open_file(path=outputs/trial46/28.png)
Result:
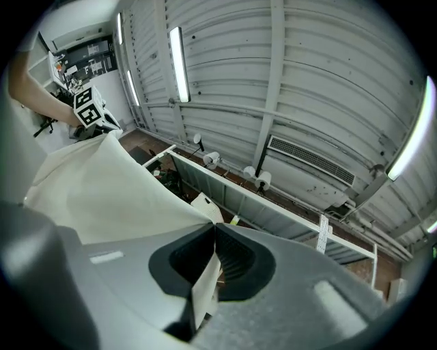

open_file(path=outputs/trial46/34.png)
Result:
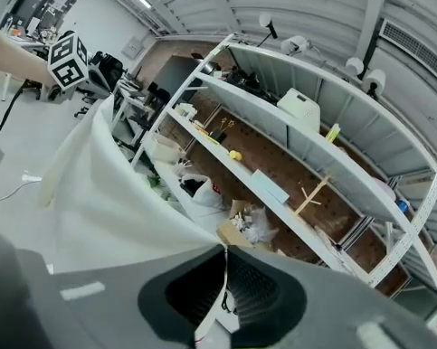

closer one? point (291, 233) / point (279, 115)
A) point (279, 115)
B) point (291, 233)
A)
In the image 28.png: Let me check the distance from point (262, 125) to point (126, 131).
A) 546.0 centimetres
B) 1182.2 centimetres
A)
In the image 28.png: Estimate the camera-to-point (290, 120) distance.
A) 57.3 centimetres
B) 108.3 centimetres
B)
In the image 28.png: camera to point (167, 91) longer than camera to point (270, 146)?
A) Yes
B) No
A)
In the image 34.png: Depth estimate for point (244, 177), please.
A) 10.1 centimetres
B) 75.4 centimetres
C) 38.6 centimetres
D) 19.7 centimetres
B)
